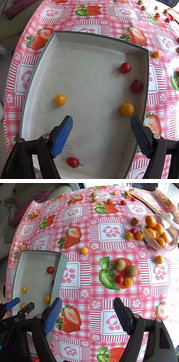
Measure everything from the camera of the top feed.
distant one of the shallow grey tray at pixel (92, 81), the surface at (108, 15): surface at (108, 15)
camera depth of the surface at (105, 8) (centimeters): 24.9
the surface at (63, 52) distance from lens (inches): 8.1
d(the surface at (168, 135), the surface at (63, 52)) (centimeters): 31.8
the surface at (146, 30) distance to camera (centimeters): 22.1
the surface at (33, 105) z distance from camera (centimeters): 17.9
